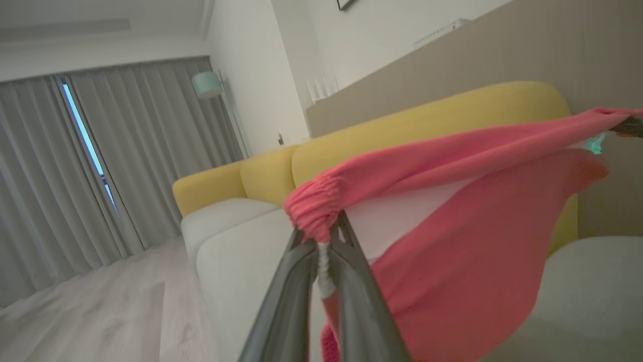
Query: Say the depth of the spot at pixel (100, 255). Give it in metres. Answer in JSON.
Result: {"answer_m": 2.48}
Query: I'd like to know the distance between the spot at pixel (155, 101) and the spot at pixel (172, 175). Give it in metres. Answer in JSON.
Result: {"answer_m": 0.85}
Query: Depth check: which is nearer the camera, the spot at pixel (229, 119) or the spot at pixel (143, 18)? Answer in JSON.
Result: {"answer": "spot at pixel (143, 18)"}
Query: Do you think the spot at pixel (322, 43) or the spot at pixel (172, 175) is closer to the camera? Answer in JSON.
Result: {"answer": "spot at pixel (322, 43)"}
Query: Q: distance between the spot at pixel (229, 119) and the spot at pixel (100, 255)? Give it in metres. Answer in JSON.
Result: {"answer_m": 2.07}
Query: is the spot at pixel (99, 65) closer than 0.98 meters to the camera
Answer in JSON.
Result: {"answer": false}
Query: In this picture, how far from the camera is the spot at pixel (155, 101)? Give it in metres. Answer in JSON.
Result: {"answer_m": 2.74}
